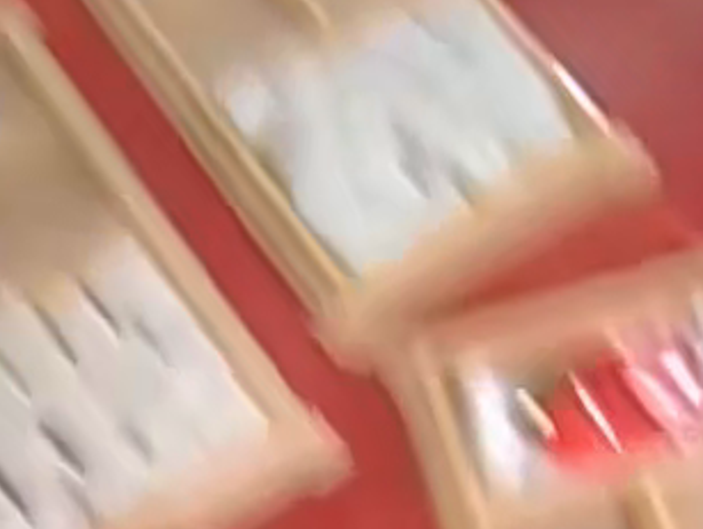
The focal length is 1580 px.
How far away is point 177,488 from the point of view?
304mm

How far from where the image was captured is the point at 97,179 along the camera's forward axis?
13.39 inches

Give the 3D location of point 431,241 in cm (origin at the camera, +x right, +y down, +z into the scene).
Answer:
(1.6, -0.5, 32.6)

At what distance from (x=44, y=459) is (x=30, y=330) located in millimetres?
29

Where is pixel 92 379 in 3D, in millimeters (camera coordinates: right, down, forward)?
(-52, 23, 315)

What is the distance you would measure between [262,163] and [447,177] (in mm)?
39

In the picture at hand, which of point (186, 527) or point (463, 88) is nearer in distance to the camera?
point (186, 527)

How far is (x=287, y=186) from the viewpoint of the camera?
1.074 ft

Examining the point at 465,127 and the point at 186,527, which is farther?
the point at 465,127

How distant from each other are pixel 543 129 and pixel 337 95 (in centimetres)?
4.4

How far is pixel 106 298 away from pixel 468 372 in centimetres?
7.7

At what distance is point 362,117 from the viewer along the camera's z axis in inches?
13.20

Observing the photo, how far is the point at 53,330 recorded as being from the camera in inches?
12.64

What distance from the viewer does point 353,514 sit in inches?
12.19

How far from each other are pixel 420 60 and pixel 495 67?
16 millimetres

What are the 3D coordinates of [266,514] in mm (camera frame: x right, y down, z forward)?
(-16, 48, 308)

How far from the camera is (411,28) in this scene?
347 mm

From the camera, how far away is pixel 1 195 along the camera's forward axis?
1.103 ft

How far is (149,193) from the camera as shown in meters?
0.34

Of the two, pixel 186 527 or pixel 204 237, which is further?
pixel 204 237

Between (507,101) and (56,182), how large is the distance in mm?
99
